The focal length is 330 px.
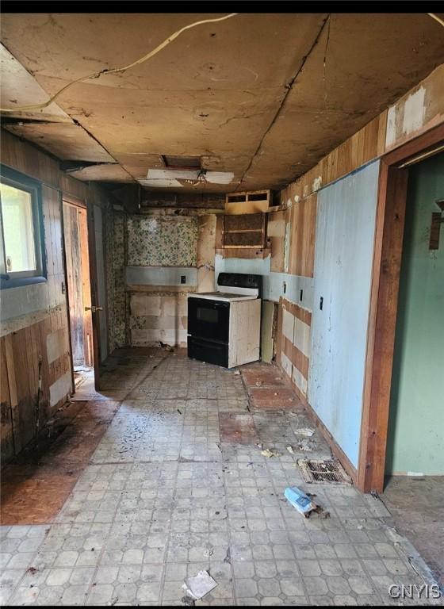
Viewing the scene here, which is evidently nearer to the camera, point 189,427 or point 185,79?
point 185,79

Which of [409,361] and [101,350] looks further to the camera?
[101,350]

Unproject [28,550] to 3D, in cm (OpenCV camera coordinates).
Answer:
(-96, 122, 163)

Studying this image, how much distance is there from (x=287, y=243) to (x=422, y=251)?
212 centimetres

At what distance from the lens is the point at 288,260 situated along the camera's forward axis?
3959mm

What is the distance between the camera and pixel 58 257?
3.05 meters

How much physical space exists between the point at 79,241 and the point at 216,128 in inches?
99.1

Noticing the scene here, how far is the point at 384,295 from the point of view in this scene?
1918 mm

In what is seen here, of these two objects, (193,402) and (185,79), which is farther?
(193,402)

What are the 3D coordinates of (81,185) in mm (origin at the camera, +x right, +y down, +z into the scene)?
(-1549, -1314, 3629)

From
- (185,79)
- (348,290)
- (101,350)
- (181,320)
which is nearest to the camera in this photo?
(185,79)

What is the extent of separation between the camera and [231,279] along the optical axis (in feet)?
15.9

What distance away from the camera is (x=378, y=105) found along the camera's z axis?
5.82 ft

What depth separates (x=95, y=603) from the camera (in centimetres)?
138

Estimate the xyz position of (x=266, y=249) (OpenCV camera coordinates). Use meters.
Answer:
(0.60, -0.76, 4.52)

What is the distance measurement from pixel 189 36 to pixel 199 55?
0.40 feet

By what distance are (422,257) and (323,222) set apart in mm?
961

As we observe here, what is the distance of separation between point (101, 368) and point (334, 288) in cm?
312

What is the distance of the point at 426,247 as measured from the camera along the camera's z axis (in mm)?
2008

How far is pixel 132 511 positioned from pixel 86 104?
2.29m

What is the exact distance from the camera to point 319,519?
185 cm

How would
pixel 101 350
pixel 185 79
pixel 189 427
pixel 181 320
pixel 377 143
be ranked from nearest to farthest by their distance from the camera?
pixel 185 79 < pixel 377 143 < pixel 189 427 < pixel 101 350 < pixel 181 320

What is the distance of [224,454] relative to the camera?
2436 mm
